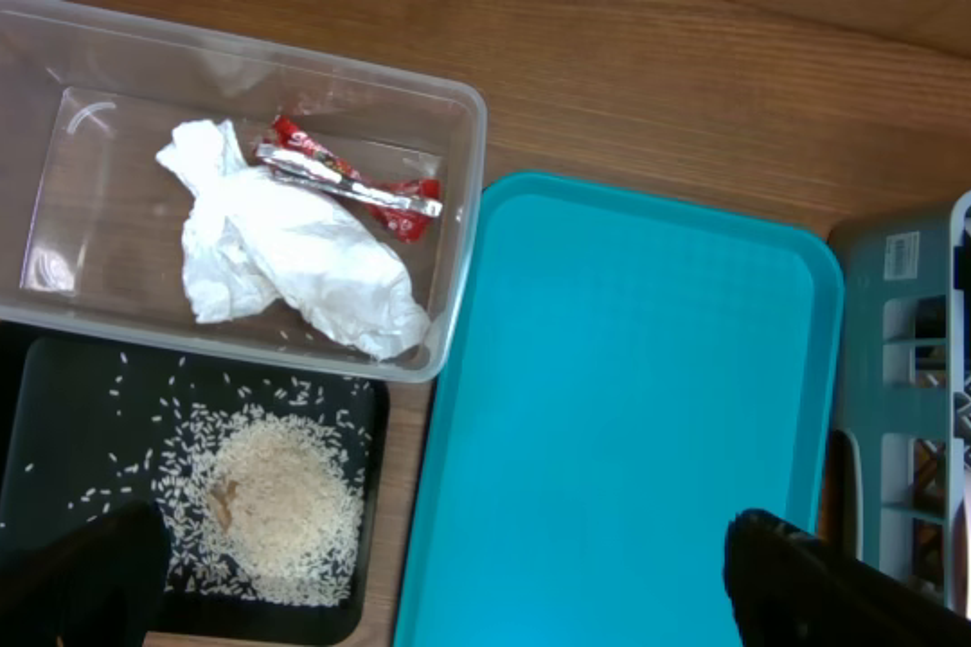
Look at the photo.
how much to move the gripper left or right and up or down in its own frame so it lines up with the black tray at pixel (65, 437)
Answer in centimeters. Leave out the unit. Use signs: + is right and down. [-27.1, 17.7]
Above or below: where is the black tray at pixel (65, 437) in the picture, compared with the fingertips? above
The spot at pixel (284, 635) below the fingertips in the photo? yes
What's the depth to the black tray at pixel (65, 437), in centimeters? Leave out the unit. 40.6
